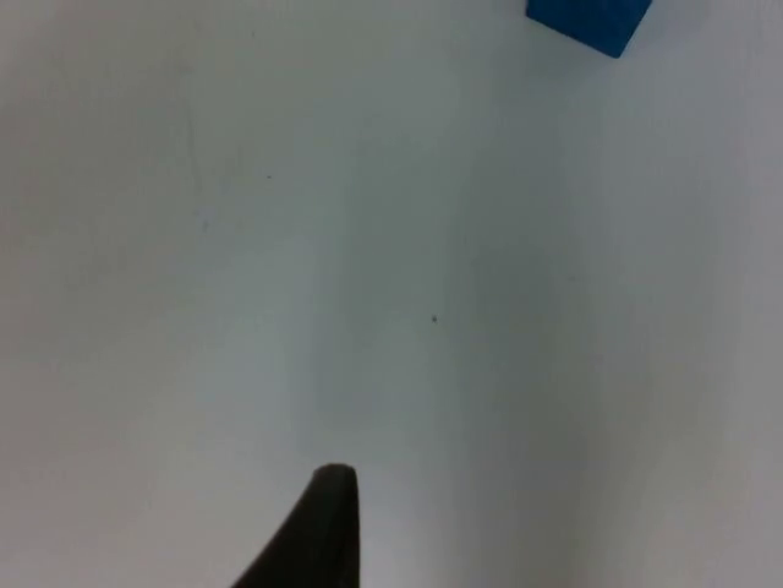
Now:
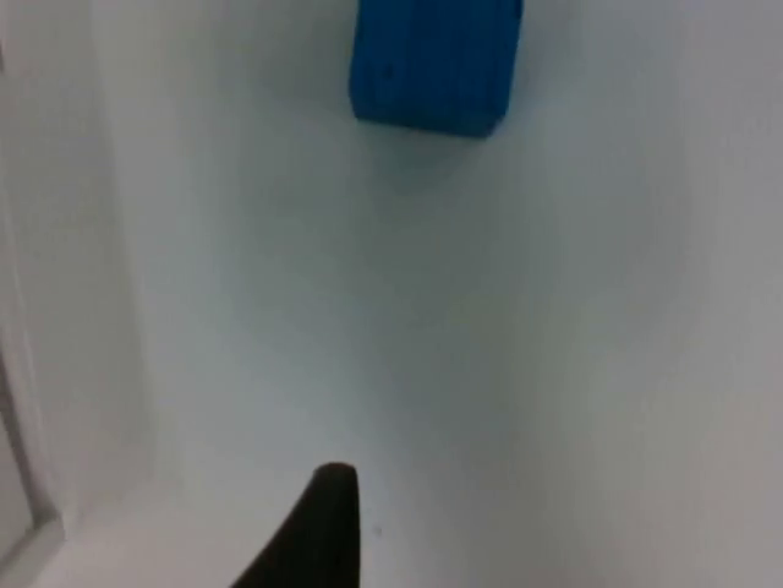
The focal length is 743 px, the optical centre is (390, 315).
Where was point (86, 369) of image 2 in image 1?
[257, 124]
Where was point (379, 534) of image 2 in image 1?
[435, 327]
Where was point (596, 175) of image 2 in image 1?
[693, 111]
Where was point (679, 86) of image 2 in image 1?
[772, 70]
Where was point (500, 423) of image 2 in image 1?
[562, 271]
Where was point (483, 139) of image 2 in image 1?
[613, 59]
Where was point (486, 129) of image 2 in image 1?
[625, 31]
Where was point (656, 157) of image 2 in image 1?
[743, 112]
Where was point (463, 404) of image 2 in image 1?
[536, 247]
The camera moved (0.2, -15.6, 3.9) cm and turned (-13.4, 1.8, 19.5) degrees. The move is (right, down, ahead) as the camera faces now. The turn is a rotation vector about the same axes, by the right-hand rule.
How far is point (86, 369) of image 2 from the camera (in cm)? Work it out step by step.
Match in image 1: (257, 124)
Lens distortion: small
Corrected for the turn = (257, 124) rotated by (13.4, -1.8, -19.5) degrees = (128, -8)
Shift in y = -8 − 369 = -377 px
Pixels from centre = -8 − 315 = -323 px
Depth = (focal length × move down − pixels from centre × move ahead) ÷ shift = (743 × (-15.6) − (-323) × 3.9) ÷ (-377) = (-11590.8 − (-1259.7)) ÷ (-377) = -10331.1 ÷ (-377) = 27.4 cm
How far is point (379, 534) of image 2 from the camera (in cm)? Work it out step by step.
Match in image 1: (435, 327)
Lens distortion: small
Corrected for the turn = (435, 327) rotated by (13.4, -1.8, -19.5) degrees = (384, 142)
Shift in y = 142 − 534 = -392 px
Pixels from centre = 142 − 315 = -173 px
Depth = (focal length × move down − pixels from centre × move ahead) ÷ shift = (743 × (-15.6) − (-173) × 3.9) ÷ (-392) = (-11590.8 − (-674.7)) ÷ (-392) = -10916.1 ÷ (-392) = 27.8 cm
